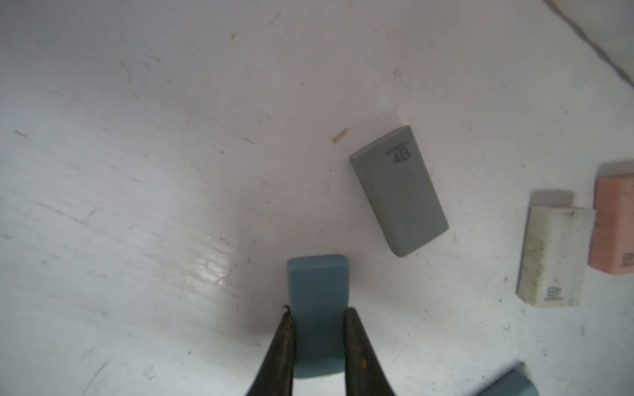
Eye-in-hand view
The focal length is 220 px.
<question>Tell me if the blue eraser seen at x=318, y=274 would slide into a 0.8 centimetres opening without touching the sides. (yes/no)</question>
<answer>No</answer>
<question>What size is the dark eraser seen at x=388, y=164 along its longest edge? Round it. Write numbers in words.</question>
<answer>Four centimetres</answer>
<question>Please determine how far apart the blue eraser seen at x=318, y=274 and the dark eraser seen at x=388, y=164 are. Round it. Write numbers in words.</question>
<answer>Five centimetres</answer>
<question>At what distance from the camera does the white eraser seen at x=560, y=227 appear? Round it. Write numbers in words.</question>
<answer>Ten centimetres</answer>
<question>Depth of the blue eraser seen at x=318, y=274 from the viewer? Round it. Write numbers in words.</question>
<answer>Nine centimetres</answer>
